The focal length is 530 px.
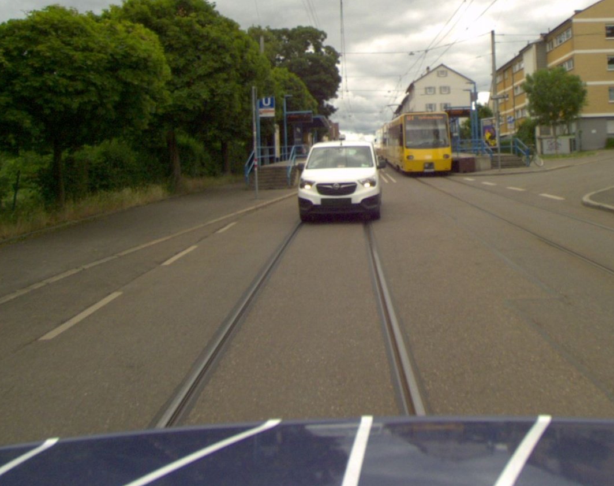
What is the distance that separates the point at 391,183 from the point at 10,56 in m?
17.0

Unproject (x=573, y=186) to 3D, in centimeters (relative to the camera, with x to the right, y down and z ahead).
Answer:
(975, -201, 1802)

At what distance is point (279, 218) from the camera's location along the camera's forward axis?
13646 mm

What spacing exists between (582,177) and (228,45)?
15270mm

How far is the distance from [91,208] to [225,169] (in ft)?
49.8

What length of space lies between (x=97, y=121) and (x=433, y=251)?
723 centimetres

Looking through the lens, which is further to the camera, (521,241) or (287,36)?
(287,36)

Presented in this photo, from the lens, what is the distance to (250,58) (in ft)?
63.0

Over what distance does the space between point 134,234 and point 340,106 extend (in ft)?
181

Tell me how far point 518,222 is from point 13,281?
924cm

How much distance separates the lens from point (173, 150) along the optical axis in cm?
2065

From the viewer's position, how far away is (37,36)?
9545 millimetres

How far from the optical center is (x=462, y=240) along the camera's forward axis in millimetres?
9510

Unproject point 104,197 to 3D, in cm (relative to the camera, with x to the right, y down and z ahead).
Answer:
(-515, -126, 1439)

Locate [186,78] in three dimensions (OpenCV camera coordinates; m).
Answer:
(-3.89, -5.43, 17.18)

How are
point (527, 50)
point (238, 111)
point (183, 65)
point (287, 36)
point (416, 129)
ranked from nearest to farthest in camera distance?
1. point (183, 65)
2. point (238, 111)
3. point (416, 129)
4. point (527, 50)
5. point (287, 36)

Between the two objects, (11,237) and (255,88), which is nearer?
(11,237)

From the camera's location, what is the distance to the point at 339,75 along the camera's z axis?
189ft

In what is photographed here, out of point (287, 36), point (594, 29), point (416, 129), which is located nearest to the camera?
point (416, 129)

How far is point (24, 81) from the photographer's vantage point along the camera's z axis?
9.55 metres

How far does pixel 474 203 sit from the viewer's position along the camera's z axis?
15.2 m

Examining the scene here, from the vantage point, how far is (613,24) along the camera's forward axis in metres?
40.0

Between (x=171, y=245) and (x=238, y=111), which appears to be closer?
(x=171, y=245)
